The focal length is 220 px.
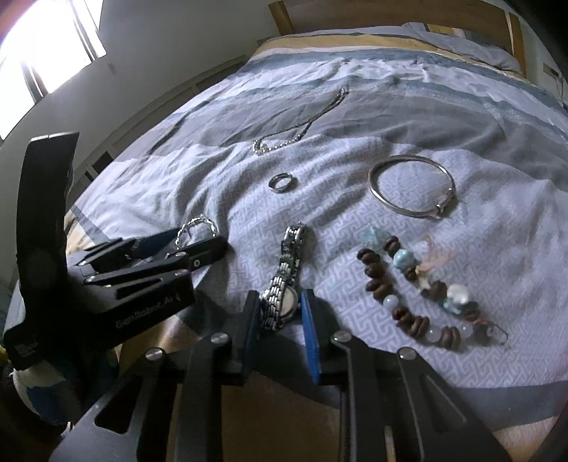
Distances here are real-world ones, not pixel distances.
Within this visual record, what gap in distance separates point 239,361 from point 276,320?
0.040 meters

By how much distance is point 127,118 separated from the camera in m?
0.910

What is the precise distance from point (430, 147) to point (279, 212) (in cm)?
14.8

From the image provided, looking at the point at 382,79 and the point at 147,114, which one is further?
the point at 147,114

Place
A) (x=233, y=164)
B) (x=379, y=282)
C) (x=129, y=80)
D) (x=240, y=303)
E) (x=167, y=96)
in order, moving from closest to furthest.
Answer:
(x=379, y=282)
(x=240, y=303)
(x=233, y=164)
(x=129, y=80)
(x=167, y=96)

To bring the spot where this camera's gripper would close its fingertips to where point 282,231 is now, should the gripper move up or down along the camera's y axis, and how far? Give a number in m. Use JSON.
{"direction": "up", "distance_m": 0.042}

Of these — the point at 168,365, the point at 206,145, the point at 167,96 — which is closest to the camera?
the point at 168,365

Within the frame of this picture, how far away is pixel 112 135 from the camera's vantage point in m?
0.872

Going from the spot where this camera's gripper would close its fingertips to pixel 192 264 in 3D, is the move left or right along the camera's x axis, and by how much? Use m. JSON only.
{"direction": "left", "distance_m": 0.059}

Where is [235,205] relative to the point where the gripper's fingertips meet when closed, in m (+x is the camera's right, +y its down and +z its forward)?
(-0.038, -0.064, 0.042)

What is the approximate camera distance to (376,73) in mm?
322

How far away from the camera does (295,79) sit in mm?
409

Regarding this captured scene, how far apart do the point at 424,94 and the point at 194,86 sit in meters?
1.578

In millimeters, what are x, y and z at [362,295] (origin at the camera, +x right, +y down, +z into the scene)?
(40, 28, 99)

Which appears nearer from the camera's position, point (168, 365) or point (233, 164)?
point (168, 365)

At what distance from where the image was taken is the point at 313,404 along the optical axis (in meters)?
0.076

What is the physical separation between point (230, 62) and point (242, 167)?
1.885m

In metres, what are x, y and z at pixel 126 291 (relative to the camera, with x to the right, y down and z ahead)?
(-0.077, 0.026, 0.087)

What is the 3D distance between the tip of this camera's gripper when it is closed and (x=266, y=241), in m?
0.038

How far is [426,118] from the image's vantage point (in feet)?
0.577

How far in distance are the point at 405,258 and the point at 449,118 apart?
215 millimetres

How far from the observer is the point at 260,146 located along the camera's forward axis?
223 millimetres

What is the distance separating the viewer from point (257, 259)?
0.440 feet

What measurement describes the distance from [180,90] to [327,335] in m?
1.663

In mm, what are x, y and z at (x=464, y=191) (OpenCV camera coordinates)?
(132, -35, 113)

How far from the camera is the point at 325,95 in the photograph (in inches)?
10.93

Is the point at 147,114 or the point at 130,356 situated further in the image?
the point at 147,114
